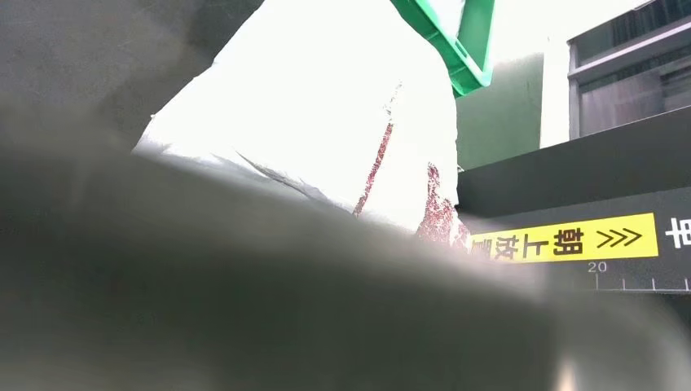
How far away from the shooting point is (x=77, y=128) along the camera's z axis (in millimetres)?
197

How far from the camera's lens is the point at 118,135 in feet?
0.690

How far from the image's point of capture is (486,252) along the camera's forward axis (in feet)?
0.671

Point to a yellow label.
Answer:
[563, 239]

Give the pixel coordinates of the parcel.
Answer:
[326, 122]
